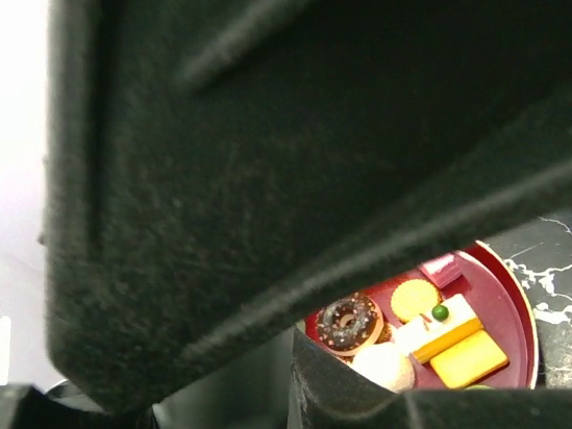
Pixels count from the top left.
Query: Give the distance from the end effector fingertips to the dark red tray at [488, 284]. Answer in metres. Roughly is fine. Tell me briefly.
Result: The gap between the jaw tips and the dark red tray at [488, 284] is about 0.37m.
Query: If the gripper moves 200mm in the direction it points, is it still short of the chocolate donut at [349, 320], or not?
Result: No
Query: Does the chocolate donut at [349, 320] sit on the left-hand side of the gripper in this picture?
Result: No
